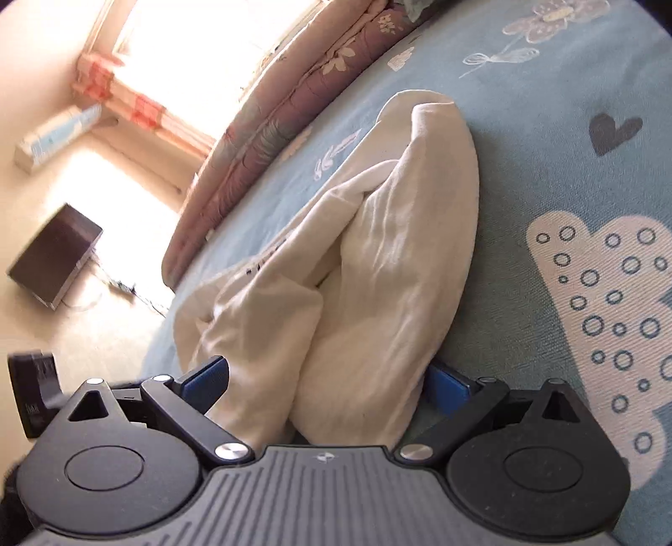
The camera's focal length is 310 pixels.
Tell me the distance between the camera and the point at x=168, y=105. Use a full sentence.
The point at x=168, y=105 is at a depth of 2.10 m.
Is the point at x=549, y=313 more in the foreground than the point at x=144, y=297? Reply YES or NO.
YES
How far is the point at x=211, y=59 beyond the point at x=456, y=225 as seen from the camera? Use a full sentence.
Relative to the camera, the point at x=211, y=59 is deeper than the point at x=456, y=225 by 1.84 m.
the depth at the point at x=567, y=280? Use a full sentence.
The camera is separated from the point at x=567, y=280 by 0.11 m.
I want to know how far the point at x=98, y=133 is from the camera. Use a full sentence.
The distance from the camera to the point at x=98, y=133 comes out to 2.09 m.
